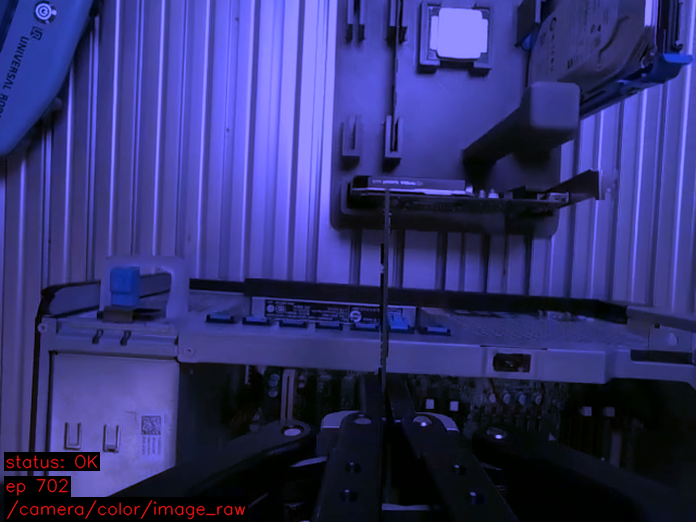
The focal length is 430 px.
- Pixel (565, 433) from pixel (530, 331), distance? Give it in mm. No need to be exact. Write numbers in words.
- One hundred sixty millimetres
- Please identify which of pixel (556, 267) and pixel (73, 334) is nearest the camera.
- Pixel (73, 334)
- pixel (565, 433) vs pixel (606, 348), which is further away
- Pixel (565, 433)
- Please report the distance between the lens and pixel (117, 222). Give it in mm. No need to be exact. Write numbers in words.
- Three hundred seventy-nine millimetres
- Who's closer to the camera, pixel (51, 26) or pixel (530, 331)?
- Pixel (530, 331)
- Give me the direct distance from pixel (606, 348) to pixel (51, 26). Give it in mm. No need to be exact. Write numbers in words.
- Four hundred fifty-eight millimetres
